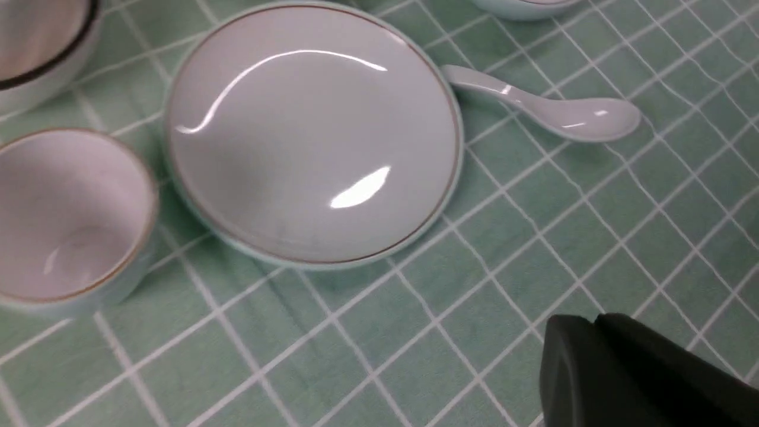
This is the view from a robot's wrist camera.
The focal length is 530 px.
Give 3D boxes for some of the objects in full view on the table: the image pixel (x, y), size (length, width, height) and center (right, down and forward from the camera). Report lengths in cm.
white ceramic plate: [307, 134], [17.7, 17.2, 2.0], [-3.6, -5.1, 33.4] cm
white soup spoon: [597, 120], [13.7, 3.1, 3.1], [11.0, -7.8, 38.0] cm

